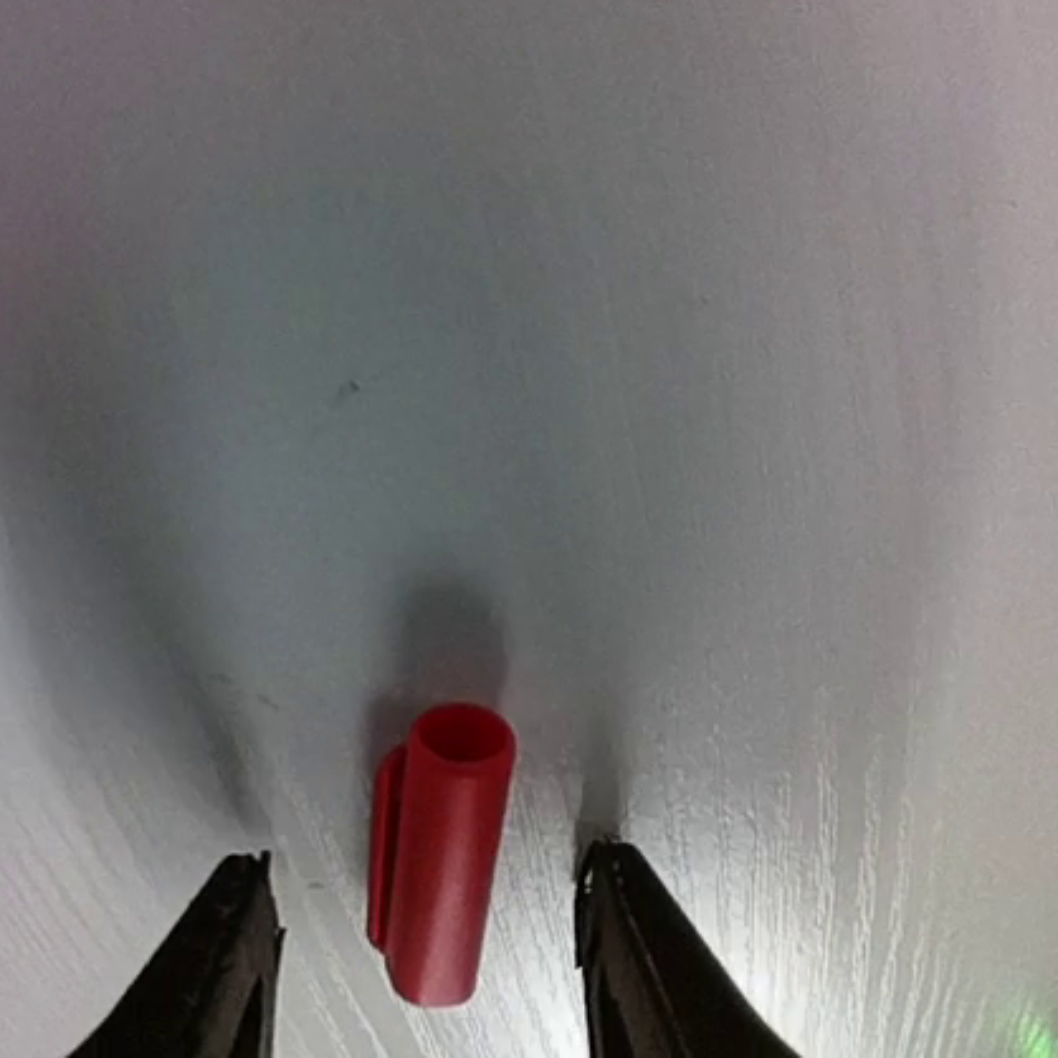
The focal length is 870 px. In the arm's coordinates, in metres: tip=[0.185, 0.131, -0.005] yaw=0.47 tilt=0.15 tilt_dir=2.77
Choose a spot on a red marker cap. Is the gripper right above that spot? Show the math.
Red marker cap: at (441, 780)
Spot straight below the gripper: (428, 891)
Offset right in the picture ~ 0.001 m
Offset up in the picture ~ 0.021 m
Picture right, in the arm's axes = (cos(yaw), sin(yaw)) = (cos(0.47), sin(0.47)) = (0.892, 0.453)
Picture up, in the arm's axes = (-sin(yaw), cos(yaw)) = (-0.453, 0.892)
Move = offset right * picture right + offset up * picture up = 0.001 * (0.892, 0.453) + 0.021 * (-0.453, 0.892) = (-0.009, 0.019) m
Target = tip + move = (0.185, 0.131) + (-0.009, 0.019) = (0.176, 0.150) m
Length of the move = sqrt((-0.009)**2 + 0.019**2) = 0.021 m
Lined up (within 0.02 m)? 0.021 >= 0.02, so no
